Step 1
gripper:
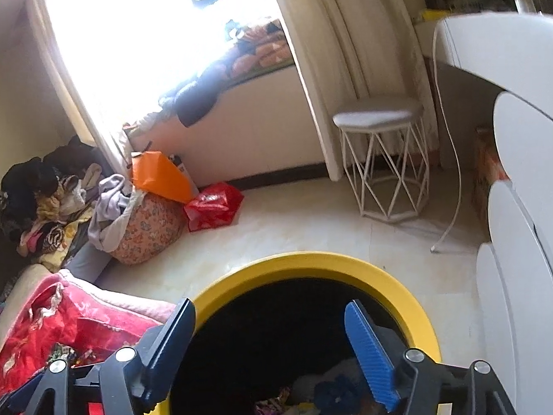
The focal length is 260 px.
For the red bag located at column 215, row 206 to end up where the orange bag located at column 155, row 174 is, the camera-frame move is 36.0 cm left, 19.3 cm up and 6.9 cm back.
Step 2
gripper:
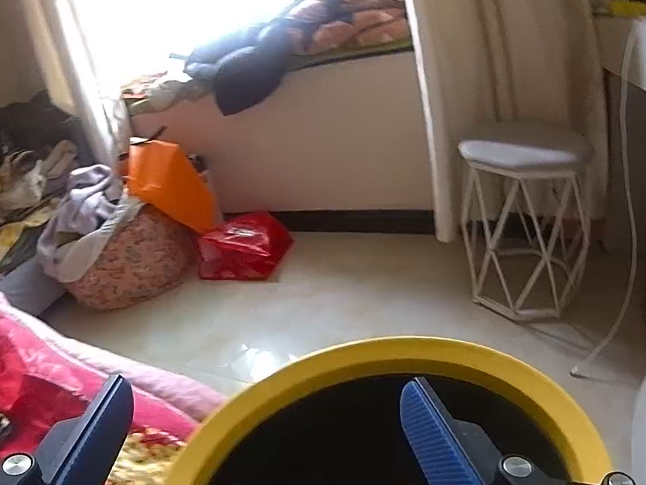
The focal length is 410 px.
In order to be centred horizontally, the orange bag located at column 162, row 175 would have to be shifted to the right.
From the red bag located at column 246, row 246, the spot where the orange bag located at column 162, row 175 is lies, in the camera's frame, 31.6 cm left, 27.0 cm up and 1.9 cm back.
